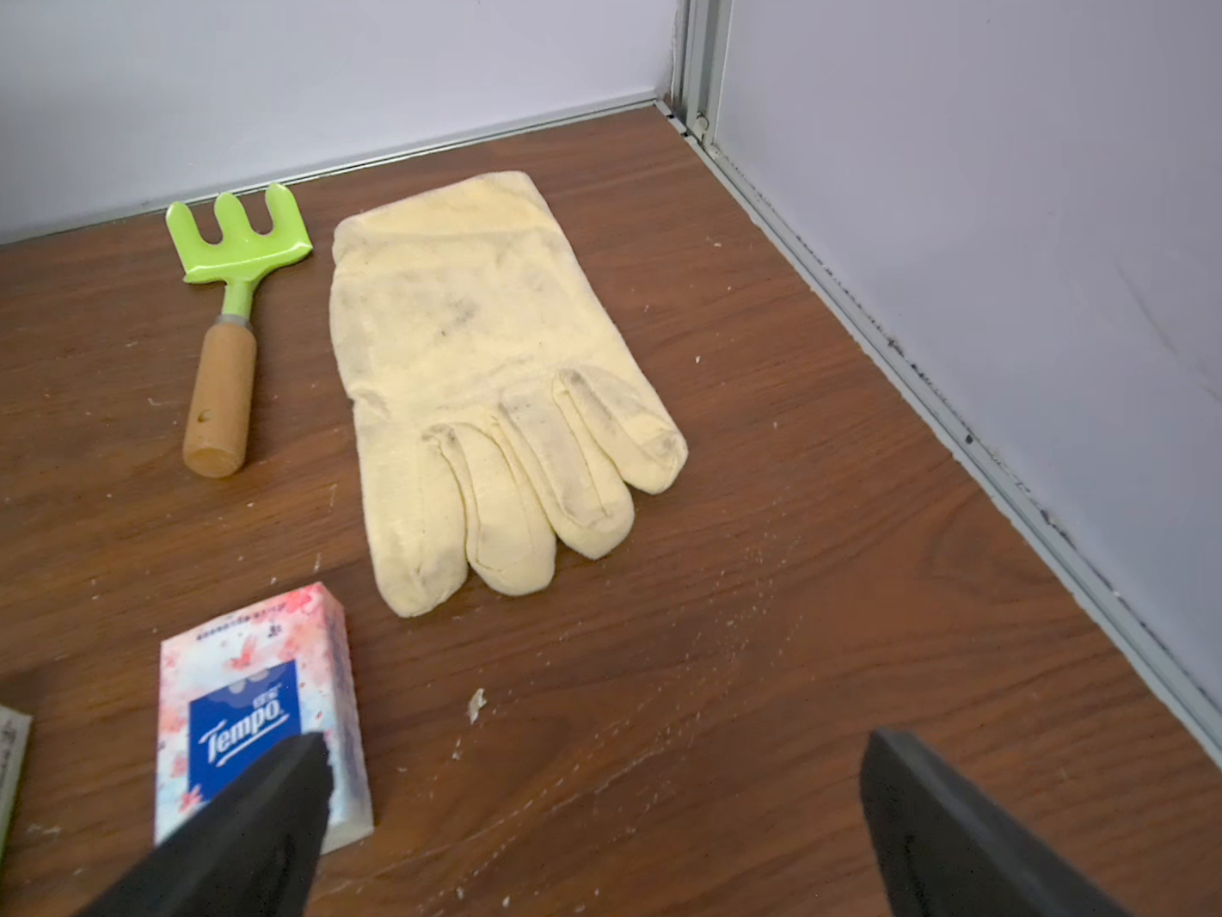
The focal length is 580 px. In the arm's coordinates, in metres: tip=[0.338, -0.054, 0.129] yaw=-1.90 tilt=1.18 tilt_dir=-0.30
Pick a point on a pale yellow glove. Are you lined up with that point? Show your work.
Pale yellow glove: at (508, 413)
Where the gripper would land if lowered vertically: (608, 873)
Offset right in the picture ≈ -0.039 m
Offset up in the picture ≈ 0.163 m
Picture right, in the arm's axes = (cos(yaw), sin(yaw)) = (cos(-1.90), sin(-1.90)) = (-0.323, -0.946)
Picture up, in the arm's axes = (-sin(yaw), cos(yaw)) = (0.946, -0.323)
Move = offset right × picture right + offset up × picture up = -0.039 × (-0.323, -0.946) + 0.163 × (0.946, -0.323) = (0.167, -0.016) m
Goal = tip + move = (0.338, -0.054) + (0.167, -0.016) = (0.505, -0.070) m
Distance to move = √(0.167² + (-0.016)²) = 0.168 m
Lined up (within 0.02 m)? 0.168 ≥ 0.02, so no
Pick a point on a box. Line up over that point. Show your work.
Box: at (256, 671)
Where the gripper would land if lowered vertically: (608, 873)
Offset right in the picture ≈ -0.112 m
Offset up in the picture ≈ 0.046 m
Picture right, in the arm's axes = (cos(yaw), sin(yaw)) = (cos(-1.90), sin(-1.90)) = (-0.323, -0.946)
Picture up, in the arm's axes = (-sin(yaw), cos(yaw)) = (0.946, -0.323)
Move = offset right × picture right + offset up × picture up = -0.112 × (-0.323, -0.946) + 0.046 × (0.946, -0.323) = (0.080, 0.091) m
Goal = tip + move = (0.338, -0.054) + (0.080, 0.091) = (0.418, 0.037) m
Distance to move = √(0.080² + 0.091²) = 0.121 m
Lined up before moving (within 0.02 m)? 0.121 ≥ 0.02, so no
